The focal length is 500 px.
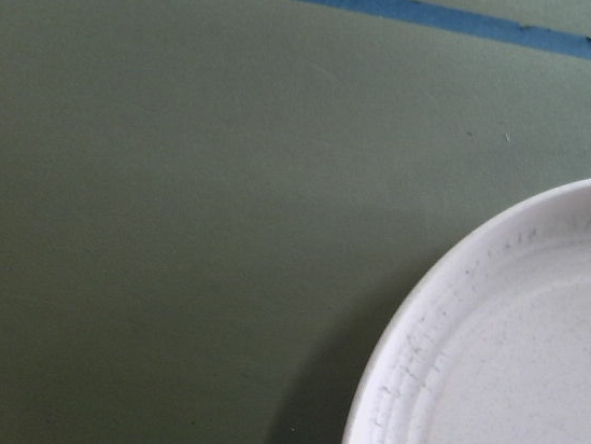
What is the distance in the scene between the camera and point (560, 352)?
195mm

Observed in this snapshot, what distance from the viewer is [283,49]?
0.665ft

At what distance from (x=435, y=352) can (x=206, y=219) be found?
0.332ft

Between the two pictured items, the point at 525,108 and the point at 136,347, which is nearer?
the point at 136,347

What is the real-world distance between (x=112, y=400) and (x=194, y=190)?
8.4 centimetres

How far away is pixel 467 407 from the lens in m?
0.189

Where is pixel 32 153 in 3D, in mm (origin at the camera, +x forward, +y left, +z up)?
(191, 98, 25)

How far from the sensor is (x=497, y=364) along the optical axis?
0.192m

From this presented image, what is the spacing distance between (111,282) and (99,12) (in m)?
0.104

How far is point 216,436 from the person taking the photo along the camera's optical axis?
0.188 meters

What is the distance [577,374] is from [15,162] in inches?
9.15

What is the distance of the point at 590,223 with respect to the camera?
0.189 meters

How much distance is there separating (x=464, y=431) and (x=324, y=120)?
0.133 meters

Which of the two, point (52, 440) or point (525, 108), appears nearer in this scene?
point (52, 440)

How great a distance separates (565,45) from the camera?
0.213 meters

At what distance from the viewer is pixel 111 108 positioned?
195mm

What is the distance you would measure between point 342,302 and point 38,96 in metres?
0.139

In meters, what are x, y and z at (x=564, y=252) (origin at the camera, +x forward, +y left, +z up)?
(0.194, -0.106, -0.012)

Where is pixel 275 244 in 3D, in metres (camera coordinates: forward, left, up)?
(0.196, 0.008, -0.009)

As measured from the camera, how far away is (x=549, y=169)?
20.8 cm

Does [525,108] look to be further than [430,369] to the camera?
Yes
